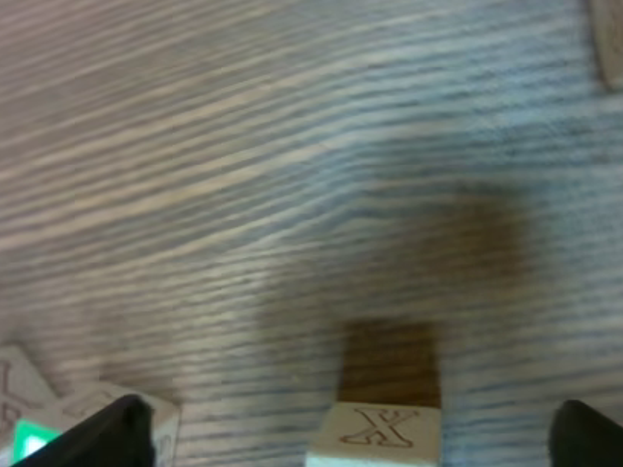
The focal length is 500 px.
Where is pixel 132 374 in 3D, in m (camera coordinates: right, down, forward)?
(-0.056, 0.044, 0.161)

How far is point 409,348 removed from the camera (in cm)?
13.5

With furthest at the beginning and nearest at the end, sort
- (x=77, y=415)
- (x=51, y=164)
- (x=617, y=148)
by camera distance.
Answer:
(x=51, y=164)
(x=77, y=415)
(x=617, y=148)

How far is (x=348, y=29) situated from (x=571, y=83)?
0.198ft

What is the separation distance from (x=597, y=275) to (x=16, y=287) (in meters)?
0.177

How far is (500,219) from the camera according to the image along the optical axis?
12.7 cm

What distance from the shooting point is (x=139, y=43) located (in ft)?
0.505

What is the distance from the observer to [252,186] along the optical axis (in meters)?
0.146

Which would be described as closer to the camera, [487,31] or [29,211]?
[487,31]

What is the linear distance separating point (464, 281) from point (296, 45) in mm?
80

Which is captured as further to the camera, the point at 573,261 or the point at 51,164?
the point at 51,164

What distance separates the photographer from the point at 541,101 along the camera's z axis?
0.401 feet

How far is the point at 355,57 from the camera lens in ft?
0.444

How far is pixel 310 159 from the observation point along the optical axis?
14.0 cm

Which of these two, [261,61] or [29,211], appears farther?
[29,211]

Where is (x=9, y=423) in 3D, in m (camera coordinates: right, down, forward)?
(-0.086, 0.055, 0.151)

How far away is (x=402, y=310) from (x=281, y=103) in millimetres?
67

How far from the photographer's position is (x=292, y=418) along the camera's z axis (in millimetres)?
146

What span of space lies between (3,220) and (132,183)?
0.159 ft

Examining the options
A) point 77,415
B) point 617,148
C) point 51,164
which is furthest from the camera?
point 51,164

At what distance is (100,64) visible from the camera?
0.158 metres

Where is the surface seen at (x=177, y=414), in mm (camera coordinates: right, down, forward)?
(-40, 55, 155)

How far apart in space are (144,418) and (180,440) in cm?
7.0
